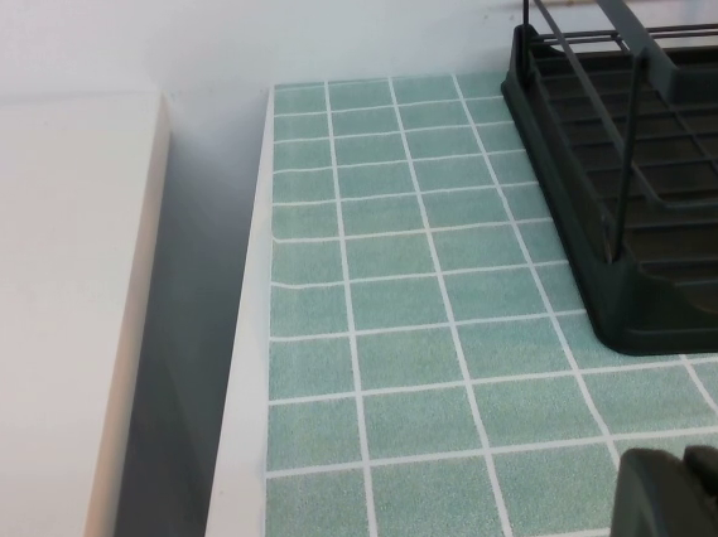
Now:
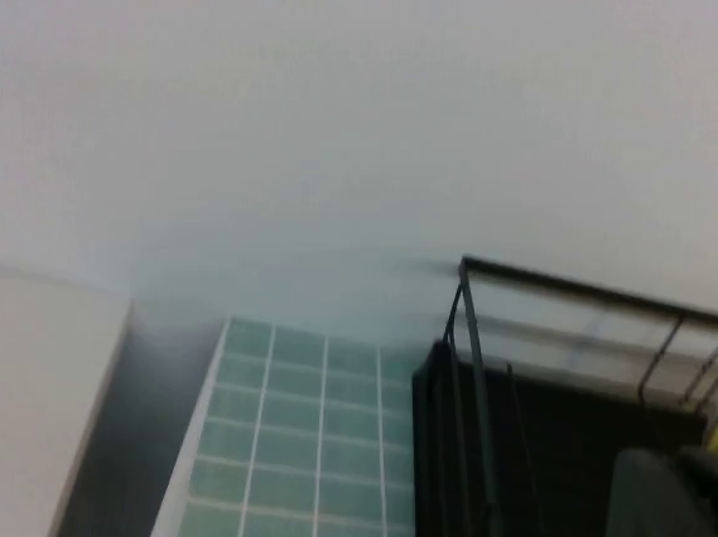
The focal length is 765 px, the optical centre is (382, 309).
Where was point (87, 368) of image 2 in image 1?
[129, 160]
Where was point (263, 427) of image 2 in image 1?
[341, 167]
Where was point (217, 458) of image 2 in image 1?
[297, 203]
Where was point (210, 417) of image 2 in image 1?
[278, 171]
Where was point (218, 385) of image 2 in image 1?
[279, 142]
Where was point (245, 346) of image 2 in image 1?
[298, 103]
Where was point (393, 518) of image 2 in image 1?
[520, 213]
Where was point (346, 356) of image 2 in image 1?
[417, 89]
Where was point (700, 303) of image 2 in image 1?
out of view
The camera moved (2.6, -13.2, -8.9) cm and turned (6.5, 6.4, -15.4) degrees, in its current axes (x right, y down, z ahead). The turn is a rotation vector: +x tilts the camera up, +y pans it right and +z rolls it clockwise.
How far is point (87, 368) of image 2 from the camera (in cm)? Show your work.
In image 1: (129, 160)
Lens distortion: small
With the camera's turn undone = (129, 160) rotated by (-6.5, -6.4, 15.4) degrees = (77, 169)
Disparity in y = 169 − 368 = -199 px
Pixels from centre = 169 − 309 = -140 px
Depth = (focal length × move down − pixels from centre × move ahead) / disparity = (765 × (-13.2) − (-140) × (-8.9)) / (-199) = (-10098 − 1246) / (-199) = -11344 / (-199) = 57.0 cm
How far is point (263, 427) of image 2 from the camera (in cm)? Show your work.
In image 1: (341, 167)
Lens distortion: small
With the camera's turn undone = (341, 167) rotated by (-6.5, -6.4, 15.4) degrees = (284, 236)
Disparity in y = 236 − 427 = -191 px
Pixels from centre = 236 − 309 = -73 px
Depth = (focal length × move down − pixels from centre × move ahead) / disparity = (765 × (-13.2) − (-73) × (-8.9)) / (-191) = (-10098 − 649.7) / (-191) = -10747.7 / (-191) = 56.3 cm
